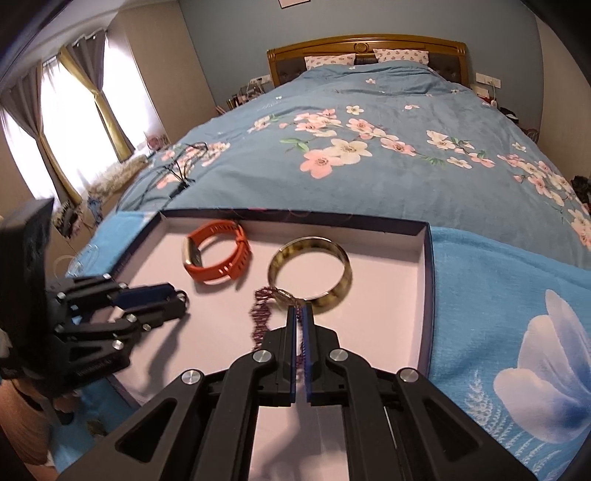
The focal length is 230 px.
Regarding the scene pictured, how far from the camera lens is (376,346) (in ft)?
0.409

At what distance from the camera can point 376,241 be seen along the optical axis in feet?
0.537

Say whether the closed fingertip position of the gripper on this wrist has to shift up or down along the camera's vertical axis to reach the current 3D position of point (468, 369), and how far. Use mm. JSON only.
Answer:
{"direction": "down", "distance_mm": 32}

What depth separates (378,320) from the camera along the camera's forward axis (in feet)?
0.444

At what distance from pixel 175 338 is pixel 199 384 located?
0.121 meters

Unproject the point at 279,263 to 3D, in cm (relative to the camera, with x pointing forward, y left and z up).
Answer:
(18.1, 1.4, -0.6)

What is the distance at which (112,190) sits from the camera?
1468mm

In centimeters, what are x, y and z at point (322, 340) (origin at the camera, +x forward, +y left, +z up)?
(9.2, -1.1, -3.6)

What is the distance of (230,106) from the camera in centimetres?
192.1

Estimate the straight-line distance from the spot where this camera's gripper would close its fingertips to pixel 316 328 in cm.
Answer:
3.2

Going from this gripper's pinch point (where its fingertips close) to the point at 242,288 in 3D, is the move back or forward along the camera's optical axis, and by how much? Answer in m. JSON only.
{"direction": "forward", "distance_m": 0.048}

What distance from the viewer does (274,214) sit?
0.189 meters

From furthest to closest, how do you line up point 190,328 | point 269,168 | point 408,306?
point 269,168 → point 190,328 → point 408,306

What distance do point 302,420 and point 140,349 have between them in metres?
0.153

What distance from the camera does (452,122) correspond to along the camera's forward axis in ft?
1.804

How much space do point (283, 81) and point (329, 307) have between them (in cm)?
230.9

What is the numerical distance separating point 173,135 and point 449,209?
8.394 feet

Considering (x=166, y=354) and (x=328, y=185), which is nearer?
(x=166, y=354)

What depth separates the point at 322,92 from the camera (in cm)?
83.2

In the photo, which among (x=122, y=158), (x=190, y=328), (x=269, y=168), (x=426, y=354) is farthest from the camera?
(x=122, y=158)

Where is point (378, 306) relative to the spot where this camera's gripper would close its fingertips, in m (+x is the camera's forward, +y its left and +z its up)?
(0.012, -0.053, 0.003)

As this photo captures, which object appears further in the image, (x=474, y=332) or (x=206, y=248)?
(x=206, y=248)

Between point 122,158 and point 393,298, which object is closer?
point 393,298

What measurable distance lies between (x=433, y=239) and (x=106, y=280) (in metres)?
0.280

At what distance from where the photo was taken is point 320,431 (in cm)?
9.9

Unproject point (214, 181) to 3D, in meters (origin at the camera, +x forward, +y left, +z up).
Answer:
(0.448, 0.178, 0.162)

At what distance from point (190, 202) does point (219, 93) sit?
2.584 m
